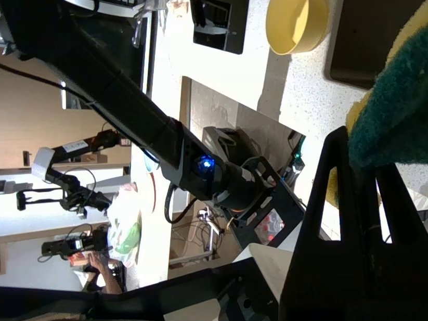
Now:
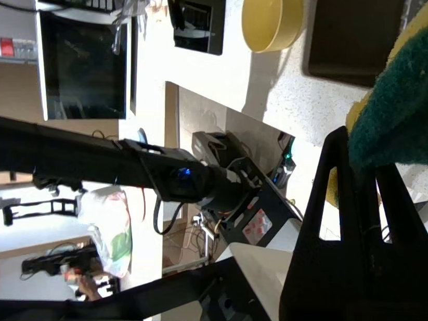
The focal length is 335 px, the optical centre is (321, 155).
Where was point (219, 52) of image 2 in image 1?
[239, 51]
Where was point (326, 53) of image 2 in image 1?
[349, 59]
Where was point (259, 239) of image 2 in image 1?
[270, 239]
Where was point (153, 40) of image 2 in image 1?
[172, 35]
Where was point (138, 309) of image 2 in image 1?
[160, 304]
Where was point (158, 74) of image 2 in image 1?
[175, 69]
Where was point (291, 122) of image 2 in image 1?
[310, 125]
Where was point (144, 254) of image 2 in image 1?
[152, 245]
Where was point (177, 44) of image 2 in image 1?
[196, 40]
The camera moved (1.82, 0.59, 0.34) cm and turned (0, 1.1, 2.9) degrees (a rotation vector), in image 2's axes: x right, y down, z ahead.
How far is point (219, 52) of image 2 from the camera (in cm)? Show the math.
Match in image 1: (239, 51)
Lens distortion: small
Corrected for the turn = (239, 51) rotated by (0, -1.1, -2.9) degrees = (227, 55)
Disparity in x = 227 − 219 = 8 px, too small to triangulate
Depth by eye ≈ 76.3 cm
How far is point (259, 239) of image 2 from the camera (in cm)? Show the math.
Match in image 1: (270, 239)
Lens distortion: small
Corrected for the turn = (270, 239) rotated by (0, -1.1, -2.9) degrees = (268, 242)
Disparity in x = 268 − 259 = 9 px, too small to triangulate
Depth by eye ≈ 63.8 cm
